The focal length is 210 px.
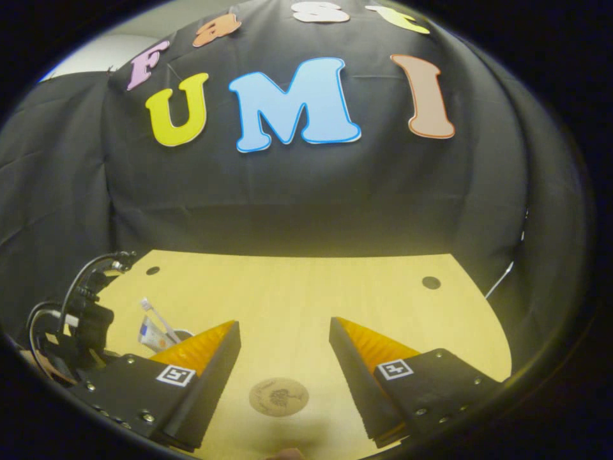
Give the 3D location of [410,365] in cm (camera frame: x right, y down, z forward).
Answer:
(5.2, 7.1, 6.7)

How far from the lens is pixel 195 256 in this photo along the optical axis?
63.9cm

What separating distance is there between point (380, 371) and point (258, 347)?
32.9 centimetres

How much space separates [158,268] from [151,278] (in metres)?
0.06

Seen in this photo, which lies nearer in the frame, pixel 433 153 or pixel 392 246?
pixel 433 153

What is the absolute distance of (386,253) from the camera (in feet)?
1.94

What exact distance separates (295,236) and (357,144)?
0.35 m

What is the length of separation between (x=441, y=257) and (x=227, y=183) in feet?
2.40

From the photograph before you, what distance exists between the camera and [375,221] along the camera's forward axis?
21.83 inches

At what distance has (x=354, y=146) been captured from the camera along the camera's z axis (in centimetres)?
47.5

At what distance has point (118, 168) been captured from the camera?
1.998ft

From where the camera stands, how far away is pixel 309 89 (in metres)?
0.43

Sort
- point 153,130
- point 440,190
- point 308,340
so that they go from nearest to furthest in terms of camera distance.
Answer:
point 308,340 < point 440,190 < point 153,130

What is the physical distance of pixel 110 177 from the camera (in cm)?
62.8

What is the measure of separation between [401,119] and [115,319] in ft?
3.08

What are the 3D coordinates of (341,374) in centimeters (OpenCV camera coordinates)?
(6.8, 26.8, 25.7)

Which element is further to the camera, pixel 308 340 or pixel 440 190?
pixel 440 190

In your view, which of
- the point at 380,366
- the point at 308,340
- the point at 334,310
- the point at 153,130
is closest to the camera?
the point at 380,366

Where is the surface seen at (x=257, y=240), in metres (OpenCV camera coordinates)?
(-0.165, 0.040, 0.680)

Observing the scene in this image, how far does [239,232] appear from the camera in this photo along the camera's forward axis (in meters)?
0.68

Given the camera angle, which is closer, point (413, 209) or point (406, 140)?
point (406, 140)

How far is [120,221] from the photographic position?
71.2 cm

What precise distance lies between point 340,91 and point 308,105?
0.10m
